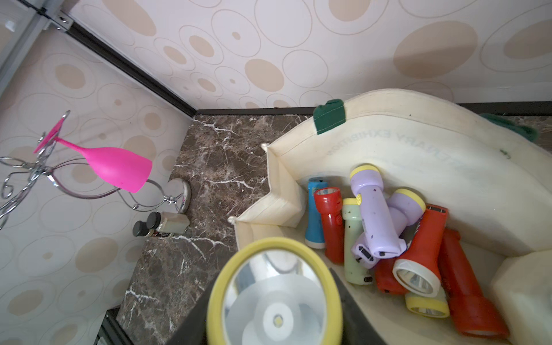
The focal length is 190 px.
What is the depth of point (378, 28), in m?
0.300
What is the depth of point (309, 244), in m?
0.362
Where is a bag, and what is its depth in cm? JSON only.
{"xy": [474, 168], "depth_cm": 19.0}
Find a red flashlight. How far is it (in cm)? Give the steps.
Pixel: (328, 203)
Edges: (326, 188), (338, 263)
Size in the image = √((338 − 326)² + (263 − 188)²) = 76 px
True size ≈ 12.3 cm
Distance from the camera = focal length × true size / size in the image = 190 × 12.3 / 76 = 30.8 cm
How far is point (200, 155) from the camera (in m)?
0.666
